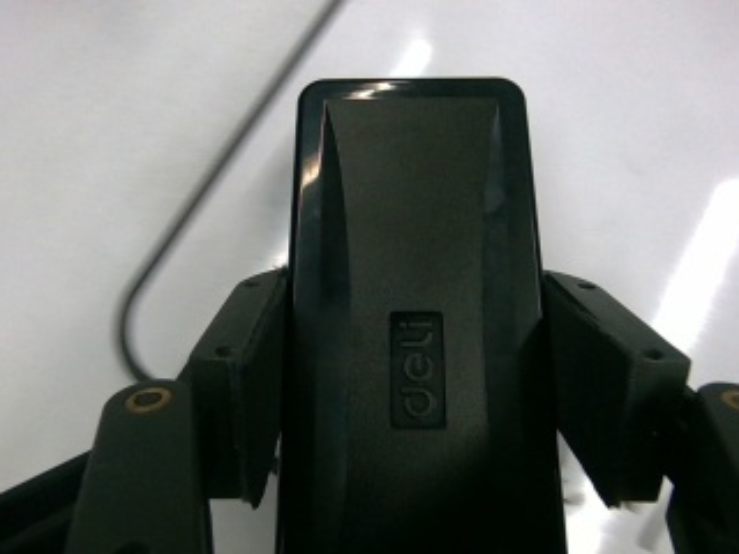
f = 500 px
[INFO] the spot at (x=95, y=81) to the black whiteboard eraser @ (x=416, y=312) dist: 13.6 cm.
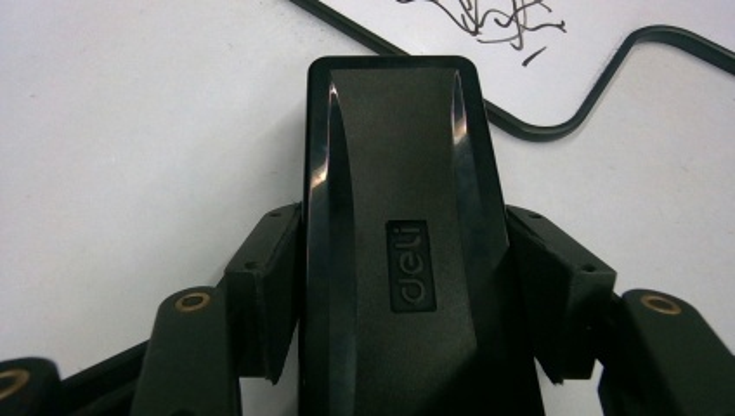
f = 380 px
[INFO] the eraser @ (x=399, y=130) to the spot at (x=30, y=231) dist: 12.0 cm.
